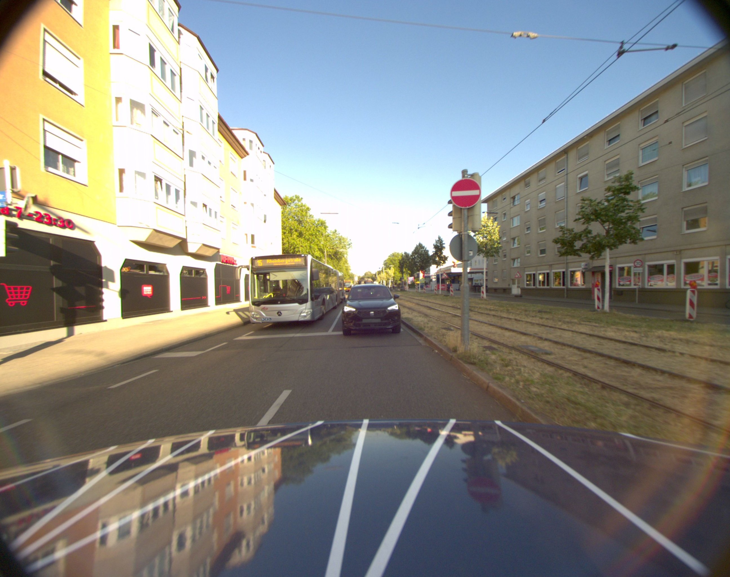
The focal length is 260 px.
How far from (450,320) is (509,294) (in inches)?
1098

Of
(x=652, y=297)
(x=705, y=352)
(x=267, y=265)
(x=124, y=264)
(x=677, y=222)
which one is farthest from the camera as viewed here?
(x=652, y=297)

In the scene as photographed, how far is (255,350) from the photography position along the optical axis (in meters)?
7.29

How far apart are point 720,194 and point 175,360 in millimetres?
27461

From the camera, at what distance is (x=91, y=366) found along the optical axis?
5852 mm

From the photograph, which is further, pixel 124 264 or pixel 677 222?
pixel 677 222

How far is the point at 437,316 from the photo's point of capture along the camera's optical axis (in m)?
13.3

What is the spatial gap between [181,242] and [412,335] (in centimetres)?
1308

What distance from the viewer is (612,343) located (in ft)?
22.6

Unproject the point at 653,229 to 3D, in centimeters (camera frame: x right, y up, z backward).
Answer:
(2212, 476, -1973)

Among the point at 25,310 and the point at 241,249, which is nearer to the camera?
the point at 25,310

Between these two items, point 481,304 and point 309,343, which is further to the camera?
point 481,304

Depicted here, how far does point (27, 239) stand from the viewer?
7373mm

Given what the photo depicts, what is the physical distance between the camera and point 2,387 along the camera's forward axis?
4.69m

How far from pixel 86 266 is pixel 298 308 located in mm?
7471

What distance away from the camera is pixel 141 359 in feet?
21.0

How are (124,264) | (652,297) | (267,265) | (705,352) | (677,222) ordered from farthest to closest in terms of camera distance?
(652,297) → (677,222) → (124,264) → (267,265) → (705,352)

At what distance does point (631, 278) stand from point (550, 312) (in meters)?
12.5

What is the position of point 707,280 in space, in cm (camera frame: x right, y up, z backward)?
(2049, 66, -1543)

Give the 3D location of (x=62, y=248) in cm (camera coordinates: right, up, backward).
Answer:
(-981, 138, -827)

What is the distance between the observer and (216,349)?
7.61 m

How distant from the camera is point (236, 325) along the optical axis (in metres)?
11.6

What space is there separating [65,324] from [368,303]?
9.87m
